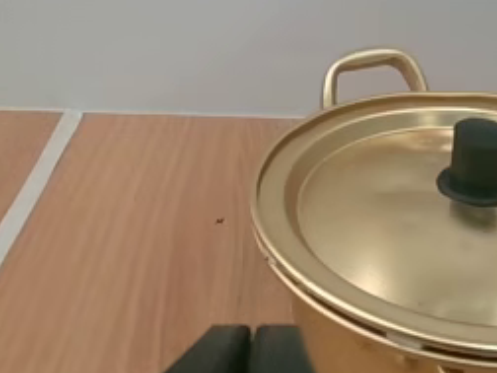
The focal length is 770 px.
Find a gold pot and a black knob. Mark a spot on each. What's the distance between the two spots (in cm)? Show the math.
Gold pot: pixel (494, 277), depth ≈ 24.9 cm
Black knob: pixel (476, 160), depth ≈ 27.3 cm
Offset in the image plane ≈ 3.8 cm
Depth offset = 27.3 - 24.9 = 2.4 cm
Straight-line distance = sqrt(offset in the image plane^2 + depth offset^2) = sqrt(3.8^2 + 2.4^2) = 4.5 cm
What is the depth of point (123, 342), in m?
0.320
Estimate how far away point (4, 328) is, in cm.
32.4
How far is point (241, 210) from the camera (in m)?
0.407
